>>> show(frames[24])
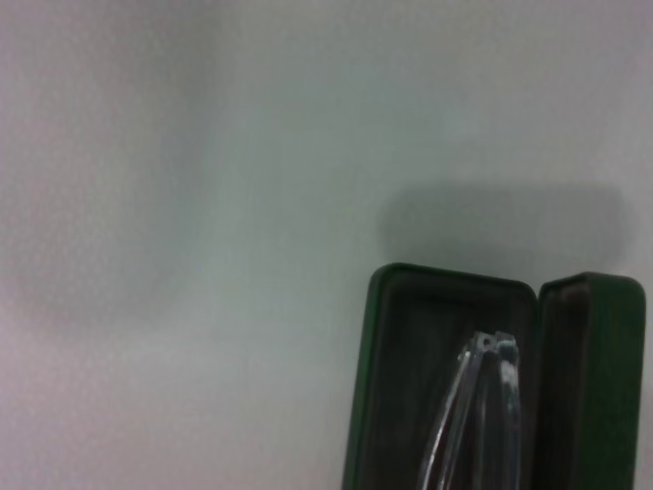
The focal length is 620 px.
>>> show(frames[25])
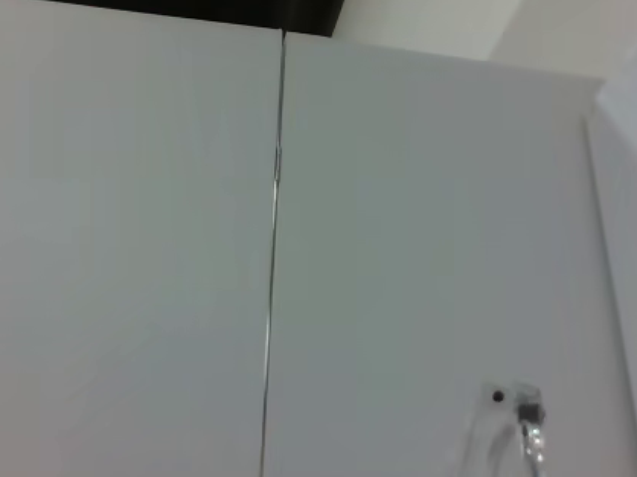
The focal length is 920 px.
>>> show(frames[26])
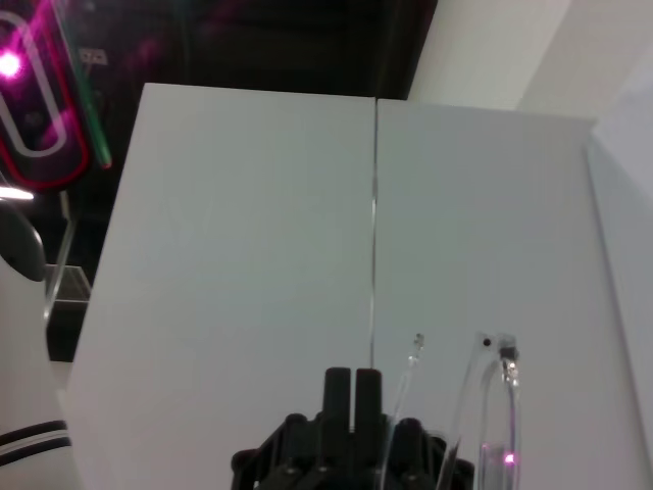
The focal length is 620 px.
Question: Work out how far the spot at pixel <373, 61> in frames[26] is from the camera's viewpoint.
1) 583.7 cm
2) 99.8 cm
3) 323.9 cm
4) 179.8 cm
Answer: 3

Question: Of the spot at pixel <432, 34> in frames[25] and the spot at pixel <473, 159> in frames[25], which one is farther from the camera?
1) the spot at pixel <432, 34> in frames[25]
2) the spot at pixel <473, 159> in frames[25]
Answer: 1

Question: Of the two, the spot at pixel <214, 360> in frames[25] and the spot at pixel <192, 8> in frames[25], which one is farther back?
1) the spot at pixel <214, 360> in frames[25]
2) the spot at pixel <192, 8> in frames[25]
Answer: 2

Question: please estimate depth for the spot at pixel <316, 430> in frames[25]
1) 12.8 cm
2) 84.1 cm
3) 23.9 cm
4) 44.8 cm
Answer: 2

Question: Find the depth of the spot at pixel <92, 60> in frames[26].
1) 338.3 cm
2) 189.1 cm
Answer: 1

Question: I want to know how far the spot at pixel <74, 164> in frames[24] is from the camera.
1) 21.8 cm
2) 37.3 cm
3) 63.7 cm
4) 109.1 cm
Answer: 1

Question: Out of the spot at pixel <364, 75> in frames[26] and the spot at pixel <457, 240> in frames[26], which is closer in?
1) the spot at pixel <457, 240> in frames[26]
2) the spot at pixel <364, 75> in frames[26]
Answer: 1

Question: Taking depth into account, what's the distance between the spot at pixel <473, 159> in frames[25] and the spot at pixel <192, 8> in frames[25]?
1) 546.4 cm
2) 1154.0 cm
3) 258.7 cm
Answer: 3

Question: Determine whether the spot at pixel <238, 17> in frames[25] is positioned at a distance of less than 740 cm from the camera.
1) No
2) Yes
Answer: 2

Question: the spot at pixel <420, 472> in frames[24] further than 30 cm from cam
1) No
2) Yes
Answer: 1

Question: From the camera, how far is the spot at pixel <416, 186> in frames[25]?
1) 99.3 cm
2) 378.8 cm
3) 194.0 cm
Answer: 1

